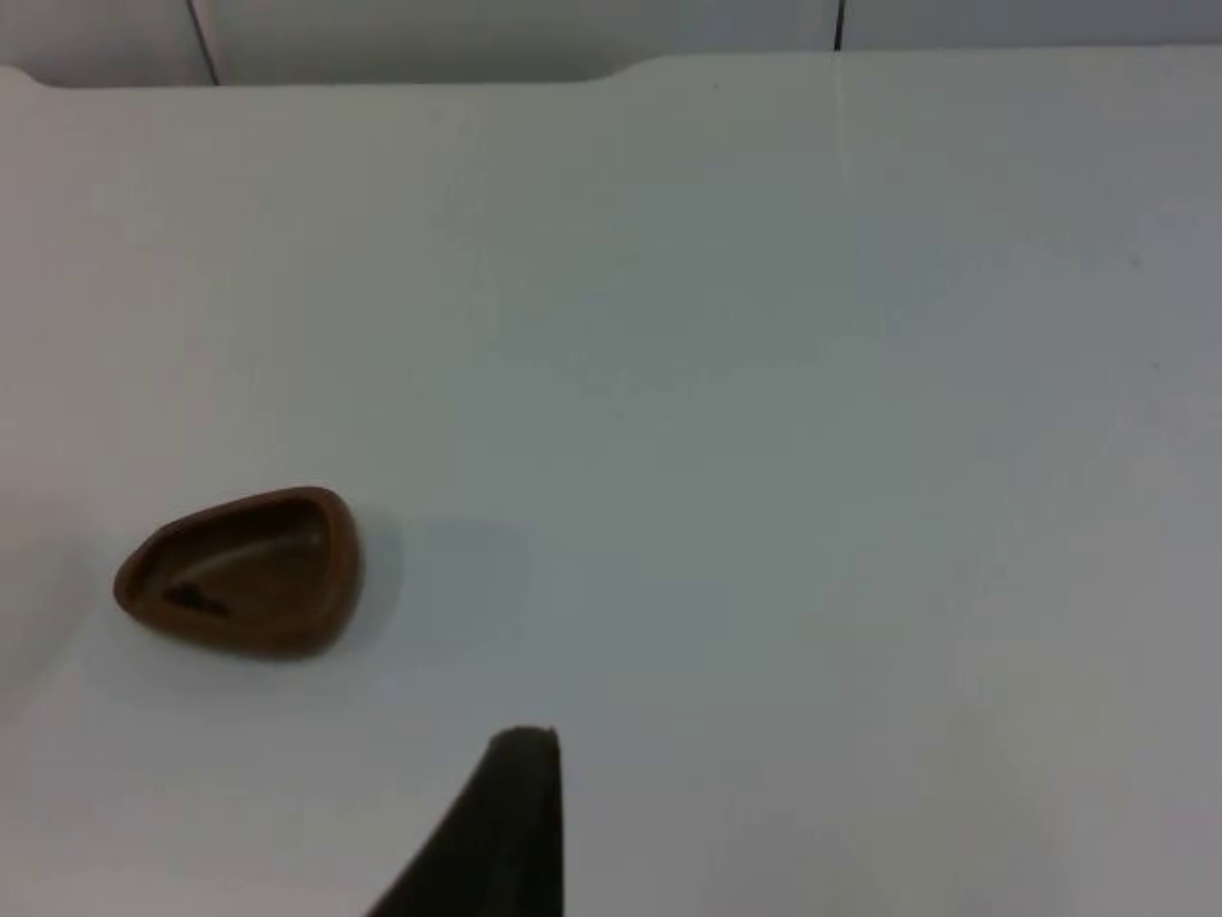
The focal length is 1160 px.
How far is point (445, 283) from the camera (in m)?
0.596
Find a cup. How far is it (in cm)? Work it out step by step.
Location: (241, 566)
Edge pixels: (117, 573), (361, 573)
Span in the image = 361 - 117 = 244 px
True span ≈ 9.7 cm
Distance from the camera = focal length · true span / span in the image = 1160 · 9.7 / 244 = 46.1 cm
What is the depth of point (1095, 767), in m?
0.406
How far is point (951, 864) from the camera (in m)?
0.387
